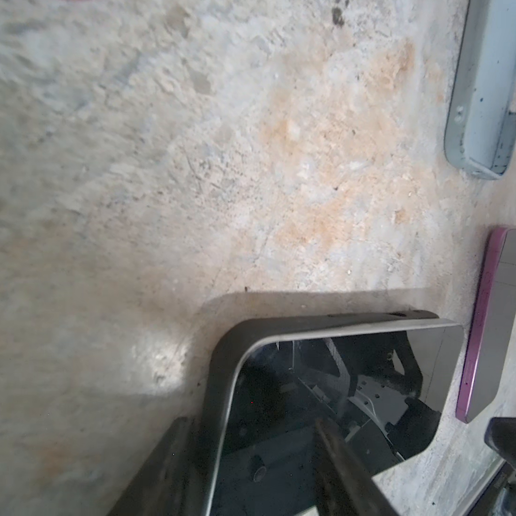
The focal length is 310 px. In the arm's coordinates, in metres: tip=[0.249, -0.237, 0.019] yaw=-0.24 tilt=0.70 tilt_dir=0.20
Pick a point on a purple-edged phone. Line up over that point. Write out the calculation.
Purple-edged phone: at (510, 238)
Spot straight below the gripper: (247, 431)
Gap right in the picture ≈ 0.235 m
Gap up in the picture ≈ 0.034 m
Picture right, in the arm's axes = (cos(yaw), sin(yaw)) = (cos(-0.24), sin(-0.24)) = (0.971, -0.238)
Picture up, in the arm's axes = (-sin(yaw), cos(yaw)) = (0.238, 0.971)
Move = gap right × picture right + gap up × picture up = 0.235 × (0.971, -0.238) + 0.034 × (0.238, 0.971) = (0.236, -0.023) m
Target = tip + move = (0.249, -0.237) + (0.236, -0.023) = (0.485, -0.260) m
Length of the move = √(0.236² + (-0.023)²) = 0.237 m
Lined up before the move (within 0.02 m)? 0.237 ≥ 0.02, so no
